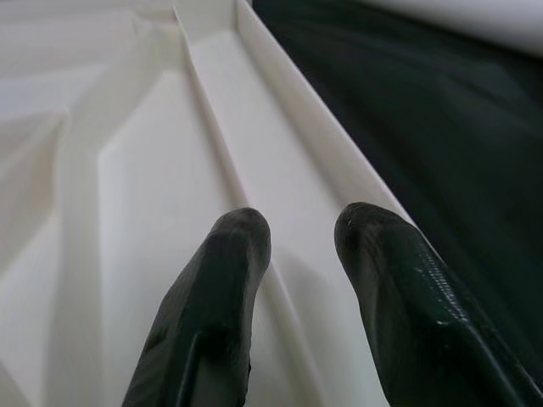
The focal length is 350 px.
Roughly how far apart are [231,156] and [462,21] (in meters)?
0.214

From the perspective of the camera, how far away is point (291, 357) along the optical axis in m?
0.098

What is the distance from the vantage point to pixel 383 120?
7.10 inches

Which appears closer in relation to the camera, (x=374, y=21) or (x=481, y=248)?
(x=481, y=248)

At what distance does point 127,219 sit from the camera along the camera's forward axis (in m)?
0.143

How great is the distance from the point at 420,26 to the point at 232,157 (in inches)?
8.06

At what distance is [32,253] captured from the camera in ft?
0.414

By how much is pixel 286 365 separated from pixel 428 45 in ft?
0.804

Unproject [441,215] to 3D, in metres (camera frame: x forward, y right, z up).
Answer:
(0.143, 0.069, -0.006)

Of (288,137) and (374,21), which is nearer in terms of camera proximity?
(288,137)

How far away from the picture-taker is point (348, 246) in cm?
8.7

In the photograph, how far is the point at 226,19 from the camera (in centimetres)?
23.1

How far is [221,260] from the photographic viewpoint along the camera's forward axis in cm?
6.6

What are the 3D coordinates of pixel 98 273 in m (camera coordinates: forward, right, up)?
(0.126, -0.066, -0.026)

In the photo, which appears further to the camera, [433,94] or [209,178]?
[433,94]

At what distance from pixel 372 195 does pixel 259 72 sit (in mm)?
117

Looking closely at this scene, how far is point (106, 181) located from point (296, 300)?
4.13 inches

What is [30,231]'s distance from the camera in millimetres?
131

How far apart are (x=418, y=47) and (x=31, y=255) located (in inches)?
10.23

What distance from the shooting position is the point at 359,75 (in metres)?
0.210

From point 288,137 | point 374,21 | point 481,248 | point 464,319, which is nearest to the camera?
point 464,319

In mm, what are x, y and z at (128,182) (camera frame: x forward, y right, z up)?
(156, -67, 9)

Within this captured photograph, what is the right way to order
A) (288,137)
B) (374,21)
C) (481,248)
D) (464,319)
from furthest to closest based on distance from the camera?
1. (374,21)
2. (288,137)
3. (481,248)
4. (464,319)
